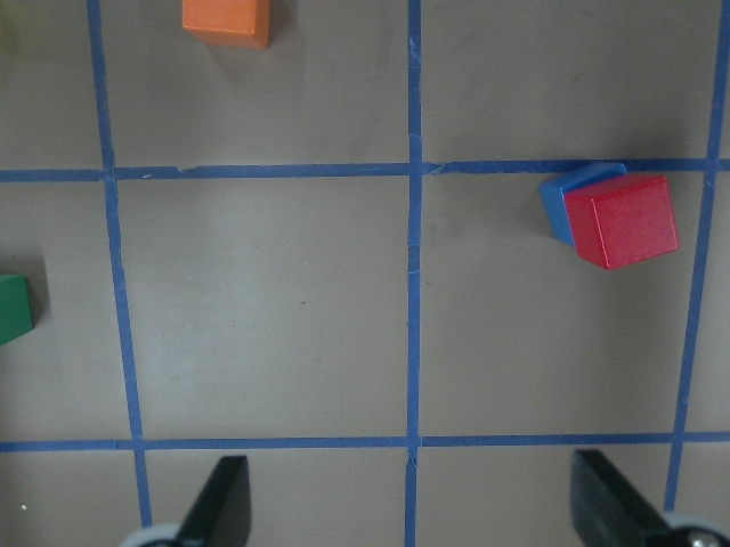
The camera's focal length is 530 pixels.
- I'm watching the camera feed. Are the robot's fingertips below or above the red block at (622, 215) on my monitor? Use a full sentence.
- In the image, the robot's fingertips are below the red block at (622, 215).
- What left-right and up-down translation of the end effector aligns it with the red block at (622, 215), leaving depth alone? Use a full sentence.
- For the TCP to aim directly at the red block at (622, 215), the required in-plane correction is 5.9 inches right and 3.1 inches up.
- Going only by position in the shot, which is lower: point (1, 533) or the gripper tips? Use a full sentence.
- In the shot, point (1, 533) appears lower than the gripper tips.
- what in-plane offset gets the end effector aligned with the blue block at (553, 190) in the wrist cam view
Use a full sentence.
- The gripper is lined up with the blue block at (553, 190) once it moves 5.0 inches right and 3.9 inches up.
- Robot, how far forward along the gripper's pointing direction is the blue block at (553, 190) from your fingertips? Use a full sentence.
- For the fingertips to be even with the blue block at (553, 190), the arm must advance 9.6 inches.
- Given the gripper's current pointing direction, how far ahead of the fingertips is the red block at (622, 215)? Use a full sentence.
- The forward offset of the red block at (622, 215) from the gripper's fingertips along the tool axis is 7.3 inches.
